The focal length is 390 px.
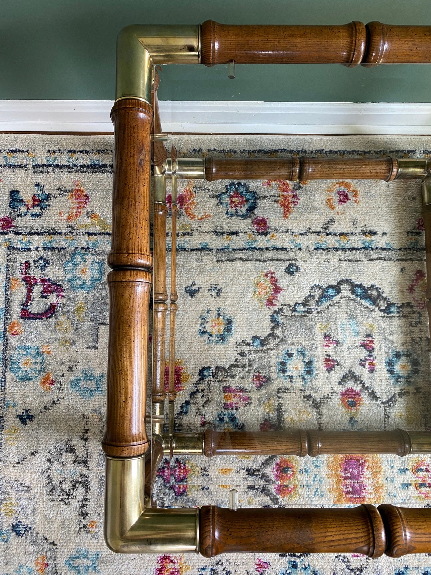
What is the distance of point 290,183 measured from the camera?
747mm

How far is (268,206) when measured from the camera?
73 cm

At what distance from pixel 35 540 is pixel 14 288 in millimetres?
542

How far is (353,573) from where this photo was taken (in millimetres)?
817

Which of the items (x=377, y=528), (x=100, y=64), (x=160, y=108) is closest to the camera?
(x=377, y=528)

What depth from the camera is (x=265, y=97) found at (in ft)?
2.39

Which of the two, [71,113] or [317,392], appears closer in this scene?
[317,392]

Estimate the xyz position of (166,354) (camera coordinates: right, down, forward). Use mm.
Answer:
(-83, 115, 672)

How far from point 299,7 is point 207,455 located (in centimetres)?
82

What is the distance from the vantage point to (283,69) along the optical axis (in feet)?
2.18

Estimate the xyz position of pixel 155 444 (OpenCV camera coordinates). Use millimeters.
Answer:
(-98, 256, 643)

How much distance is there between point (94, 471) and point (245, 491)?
37 centimetres

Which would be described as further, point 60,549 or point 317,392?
point 60,549

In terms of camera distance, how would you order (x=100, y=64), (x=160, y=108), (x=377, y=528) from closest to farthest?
(x=377, y=528)
(x=160, y=108)
(x=100, y=64)

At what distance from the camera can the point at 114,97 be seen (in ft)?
2.94

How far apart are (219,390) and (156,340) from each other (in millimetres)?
151

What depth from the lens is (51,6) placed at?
0.72 m

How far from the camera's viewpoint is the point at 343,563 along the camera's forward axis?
2.69 feet

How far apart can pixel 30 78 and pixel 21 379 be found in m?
0.66

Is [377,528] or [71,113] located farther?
[71,113]

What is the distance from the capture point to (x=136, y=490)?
580 mm

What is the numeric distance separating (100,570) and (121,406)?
1.64 feet

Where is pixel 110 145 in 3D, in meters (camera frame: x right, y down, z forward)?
(-0.25, -0.33, 0.93)
